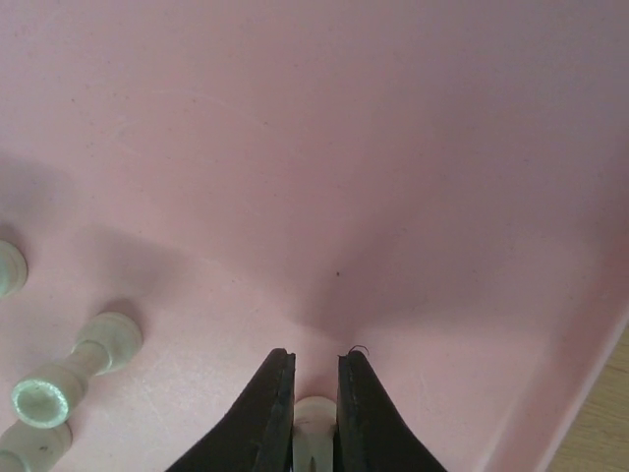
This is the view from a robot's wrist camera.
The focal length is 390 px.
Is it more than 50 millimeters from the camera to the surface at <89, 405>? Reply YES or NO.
YES
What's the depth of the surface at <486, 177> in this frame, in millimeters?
The camera is 97 millimeters from the surface at <486, 177>.
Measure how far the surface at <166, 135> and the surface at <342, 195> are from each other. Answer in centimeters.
My estimate is 4.8 centimeters.
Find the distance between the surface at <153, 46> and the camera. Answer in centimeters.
That's 9.4 centimeters.
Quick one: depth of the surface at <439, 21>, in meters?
Maybe 0.090 meters.
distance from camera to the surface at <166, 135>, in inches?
I'd say 3.9 inches.
